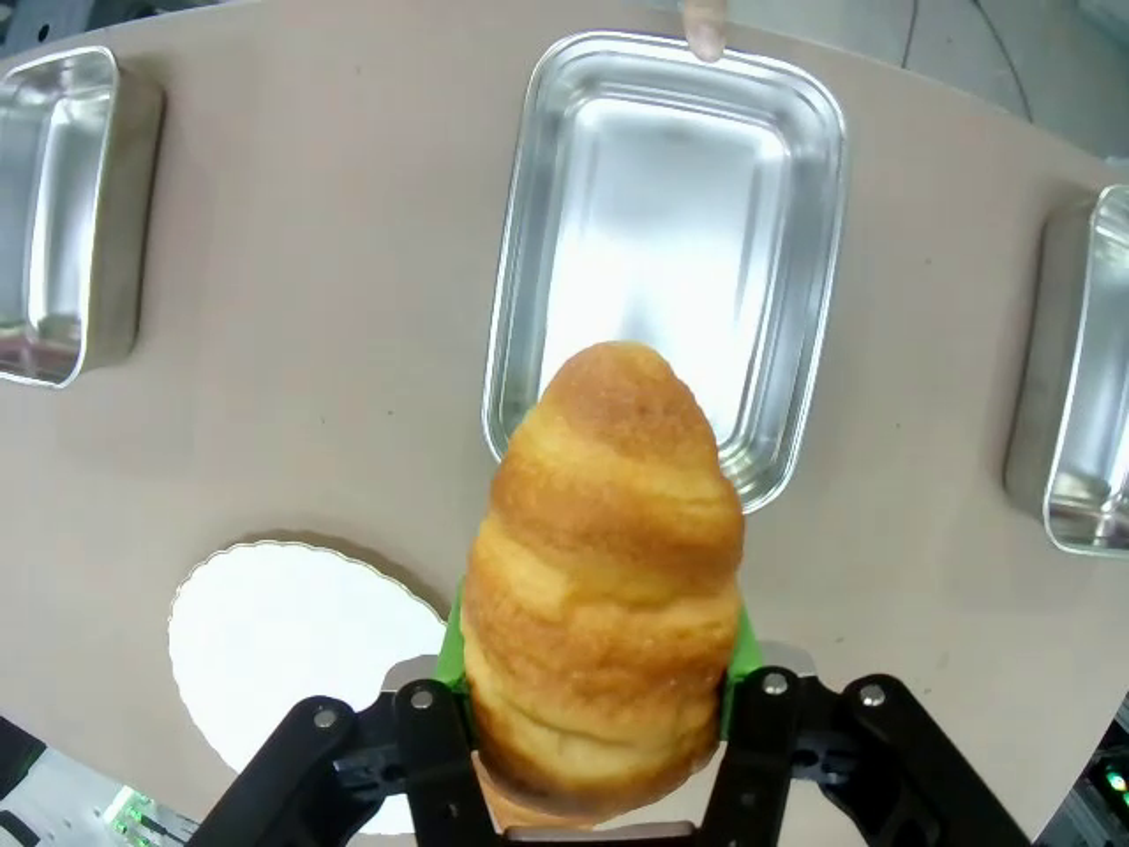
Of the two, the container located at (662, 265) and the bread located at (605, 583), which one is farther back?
the container
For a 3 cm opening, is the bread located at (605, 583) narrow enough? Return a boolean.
false
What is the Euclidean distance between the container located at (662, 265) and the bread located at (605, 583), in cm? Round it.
21 cm
